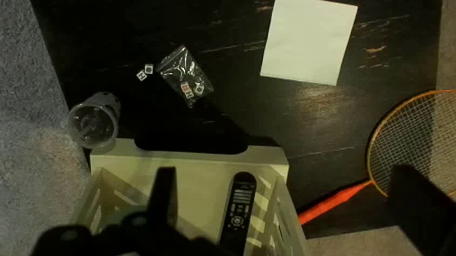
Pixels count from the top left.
Tapping the remote on its left side as the camera sees it: will that move the remote away from the racket?
no
Tap the racket on its side nearest the remote. Does it scoot left or right as the camera sees it?
right
